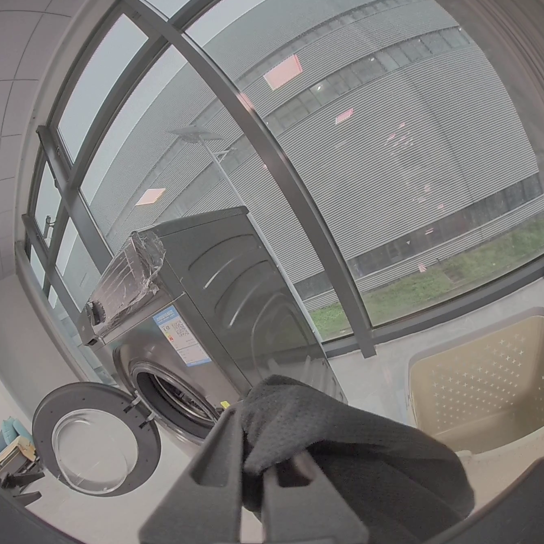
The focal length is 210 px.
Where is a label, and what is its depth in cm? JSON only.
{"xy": [167, 319], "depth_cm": 33.1}
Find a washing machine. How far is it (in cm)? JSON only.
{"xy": [191, 315], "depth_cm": 32.1}
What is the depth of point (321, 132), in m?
0.693
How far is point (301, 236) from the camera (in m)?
0.899
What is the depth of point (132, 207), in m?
1.262
